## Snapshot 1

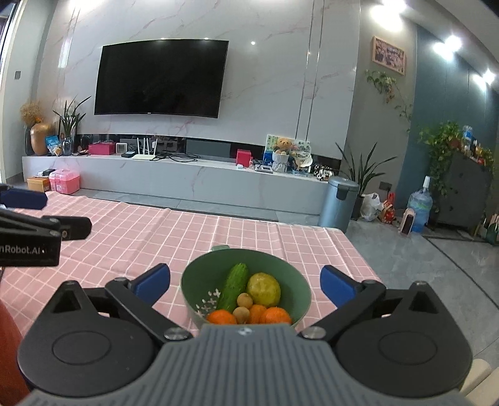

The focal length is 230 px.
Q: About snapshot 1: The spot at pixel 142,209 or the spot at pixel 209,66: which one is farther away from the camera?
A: spot at pixel 209,66
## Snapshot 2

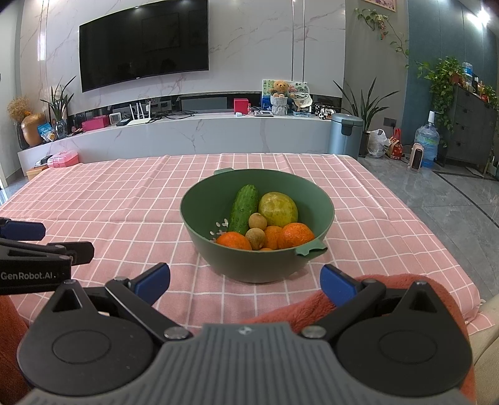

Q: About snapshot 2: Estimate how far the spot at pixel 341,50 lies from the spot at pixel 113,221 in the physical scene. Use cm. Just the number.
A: 215.4
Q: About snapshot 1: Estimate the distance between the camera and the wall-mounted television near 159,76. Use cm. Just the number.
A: 165.9
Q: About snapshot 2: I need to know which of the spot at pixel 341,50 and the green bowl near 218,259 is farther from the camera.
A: spot at pixel 341,50
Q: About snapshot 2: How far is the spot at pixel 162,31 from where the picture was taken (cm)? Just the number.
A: 137.5
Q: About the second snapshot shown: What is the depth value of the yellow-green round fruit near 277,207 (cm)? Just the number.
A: 32.7
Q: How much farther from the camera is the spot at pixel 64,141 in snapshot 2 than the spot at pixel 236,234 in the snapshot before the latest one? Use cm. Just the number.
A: 100.8
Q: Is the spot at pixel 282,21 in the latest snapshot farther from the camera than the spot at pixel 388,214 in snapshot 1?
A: no
